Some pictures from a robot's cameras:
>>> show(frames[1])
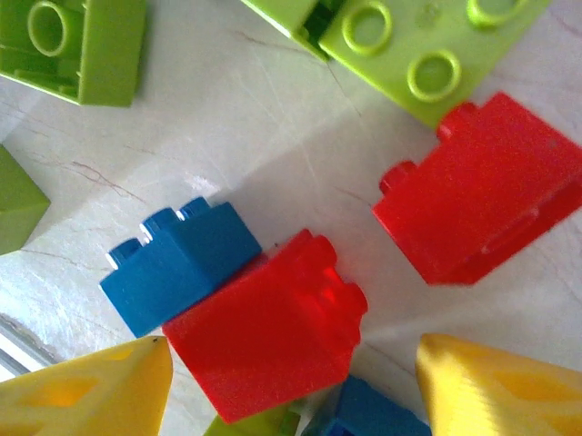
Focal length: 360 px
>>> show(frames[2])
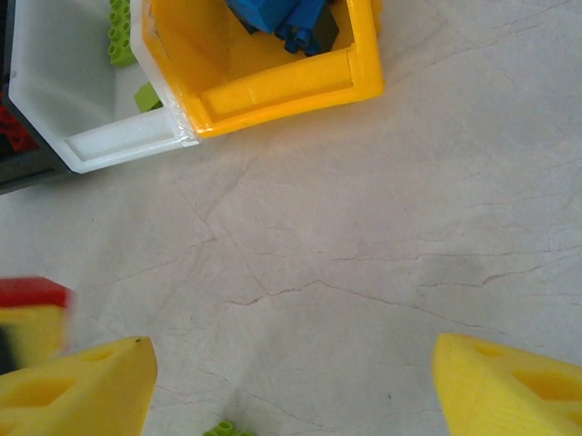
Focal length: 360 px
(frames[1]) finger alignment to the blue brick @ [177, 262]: Left 1.2 inches, up 0.9 inches
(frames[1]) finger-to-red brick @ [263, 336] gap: 0.5 inches
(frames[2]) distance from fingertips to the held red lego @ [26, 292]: 5.8 inches
